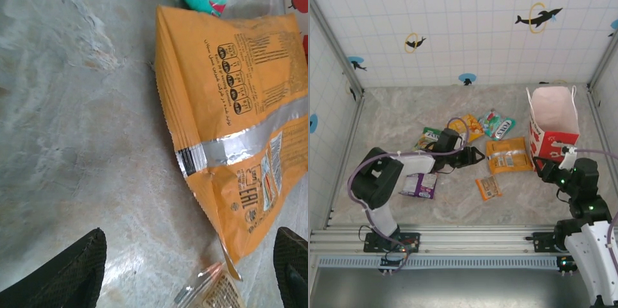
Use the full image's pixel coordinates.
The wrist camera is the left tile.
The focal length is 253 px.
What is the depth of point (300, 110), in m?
0.208
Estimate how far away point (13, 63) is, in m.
0.096
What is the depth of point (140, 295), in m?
0.135
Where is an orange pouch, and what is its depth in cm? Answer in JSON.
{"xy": [238, 115], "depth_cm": 14.1}
